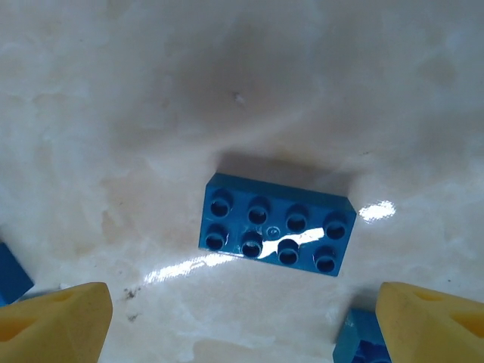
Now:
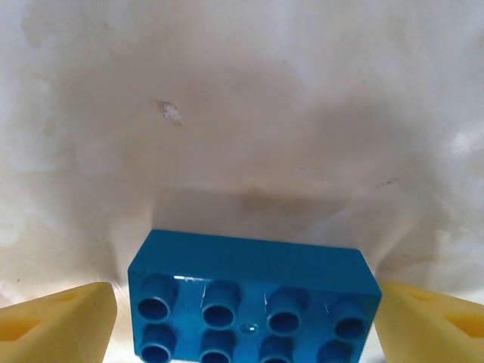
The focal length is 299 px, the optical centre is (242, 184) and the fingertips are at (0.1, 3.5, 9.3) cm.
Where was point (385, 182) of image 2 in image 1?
[365, 152]
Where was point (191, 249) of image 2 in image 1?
[242, 184]
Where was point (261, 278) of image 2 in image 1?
[283, 198]
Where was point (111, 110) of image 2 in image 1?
[203, 95]
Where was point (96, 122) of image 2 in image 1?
[193, 102]
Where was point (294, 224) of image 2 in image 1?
[307, 177]
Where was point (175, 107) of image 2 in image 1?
[242, 95]
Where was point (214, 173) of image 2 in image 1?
[260, 138]
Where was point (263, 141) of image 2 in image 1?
[292, 120]
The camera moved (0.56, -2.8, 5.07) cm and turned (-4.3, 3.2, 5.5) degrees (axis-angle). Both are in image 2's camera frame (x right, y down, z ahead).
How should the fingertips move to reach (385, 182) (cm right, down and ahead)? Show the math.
In image 1: (365, 152)
Lens distortion: small
Corrected for the turn = (365, 152) rotated by (4.3, -3.2, -5.5) degrees = (343, 119)
Disparity in y = 119 − 182 = -63 px
Pixels from centre = 119 − 184 = -65 px
Depth = (focal length × move down − pixels from centre × move ahead) ÷ disparity = (299 × (-2.8) − (-65) × 5.07) ÷ (-63) = (-837.2 − (-329.55)) ÷ (-63) = -507.65 ÷ (-63) = 8.1 cm
Right of the camera = (x − centre x) × depth ÷ focal length = (385 − 242) × 8.1 ÷ 299 = 3.9 cm
Down from the camera = (y − centre y) × depth ÷ focal length = (182 − 184) × 8.1 ÷ 299 = -0.1 cm
From the fingertips = (right, down, depth) − fingertips = (3.9, -0.1, 8.1) − (0.1, 3.5, 9.3) = (3.8, -3.6, -1.2) cm
Between the fingers? no
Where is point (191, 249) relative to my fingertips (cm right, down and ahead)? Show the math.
In image 1: (242, 184)
Lens distortion: small
Corrected for the turn = (242, 184) rotated by (4.3, -3.2, -5.5) degrees = (224, 162)
Disparity in y = 162 − 249 = -87 px
Pixels from centre = 162 − 184 = -22 px
Depth = (focal length × move down − pixels from centre × move ahead) ÷ disparity = (299 × (-2.8) − (-22) × 5.07) ÷ (-87) = (-837.2 − (-111.54)) ÷ (-87) = -725.66 ÷ (-87) = 8.3 cm
Right of the camera = (x − centre x) × depth ÷ focal length = (191 − 242) × 8.3 ÷ 299 = -1.4 cm
Down from the camera = (y − centre y) × depth ÷ focal length = (249 − 184) × 8.3 ÷ 299 = 1.8 cm
From the fingertips = (right, down, depth) − fingertips = (-1.4, 1.8, 8.3) − (0.1, 3.5, 9.3) = (-1.5, -1.7, -1.0) cm
Between the fingers? no
